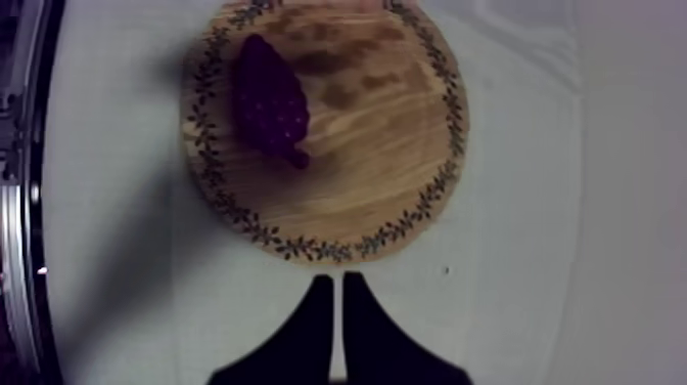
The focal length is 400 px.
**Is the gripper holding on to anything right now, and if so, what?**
No, nothing

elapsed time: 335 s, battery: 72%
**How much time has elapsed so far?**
The elapsed time is 335 seconds.

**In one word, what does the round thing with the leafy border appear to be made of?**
Wood

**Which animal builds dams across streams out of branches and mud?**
The beaver

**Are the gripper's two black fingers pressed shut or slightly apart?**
Slightly apart

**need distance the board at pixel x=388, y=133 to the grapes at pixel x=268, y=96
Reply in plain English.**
They're about 14.0 cm apart.

